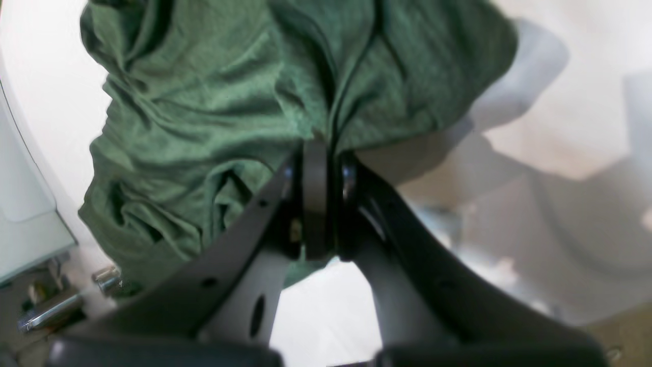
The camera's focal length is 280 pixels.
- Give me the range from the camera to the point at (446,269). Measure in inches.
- 2.4 inches
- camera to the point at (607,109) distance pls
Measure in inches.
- 4.5 inches
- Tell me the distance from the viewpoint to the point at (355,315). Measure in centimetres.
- 23.8 centimetres
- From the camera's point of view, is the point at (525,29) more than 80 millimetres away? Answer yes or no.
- yes
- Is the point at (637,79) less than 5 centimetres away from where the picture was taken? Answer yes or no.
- no
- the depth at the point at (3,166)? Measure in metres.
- 0.629 metres
